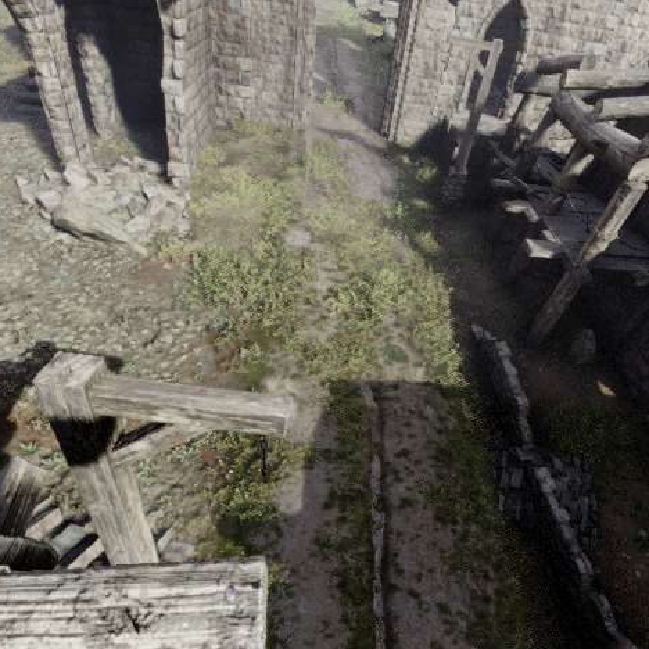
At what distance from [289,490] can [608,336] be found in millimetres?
8991

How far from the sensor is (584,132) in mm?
9508

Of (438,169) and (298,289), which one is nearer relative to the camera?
(298,289)

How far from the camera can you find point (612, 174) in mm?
11759

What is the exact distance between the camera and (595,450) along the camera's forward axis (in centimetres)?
832

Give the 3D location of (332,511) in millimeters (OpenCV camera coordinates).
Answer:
(148, 3064, 7073)

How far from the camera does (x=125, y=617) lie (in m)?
0.96

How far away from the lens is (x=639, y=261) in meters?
9.41

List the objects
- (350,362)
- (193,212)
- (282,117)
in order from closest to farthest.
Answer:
(350,362)
(193,212)
(282,117)

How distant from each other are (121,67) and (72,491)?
50.5ft

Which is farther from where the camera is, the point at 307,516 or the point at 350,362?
the point at 350,362

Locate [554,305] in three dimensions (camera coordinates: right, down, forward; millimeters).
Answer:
(5280, -402, 9786)

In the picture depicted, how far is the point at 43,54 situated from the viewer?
12.3 meters

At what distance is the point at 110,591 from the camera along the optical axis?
100 cm

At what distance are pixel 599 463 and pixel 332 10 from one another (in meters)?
36.5

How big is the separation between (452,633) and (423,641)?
0.44m

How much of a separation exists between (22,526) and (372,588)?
6.03 meters

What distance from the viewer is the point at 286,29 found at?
16.4 metres

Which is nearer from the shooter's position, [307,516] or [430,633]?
[430,633]

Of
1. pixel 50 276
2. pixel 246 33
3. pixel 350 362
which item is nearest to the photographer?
pixel 350 362

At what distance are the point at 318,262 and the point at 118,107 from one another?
10.5m

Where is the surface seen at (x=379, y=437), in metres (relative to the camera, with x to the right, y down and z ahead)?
(1.06, 2.16, 8.21)

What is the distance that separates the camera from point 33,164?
14.7 m
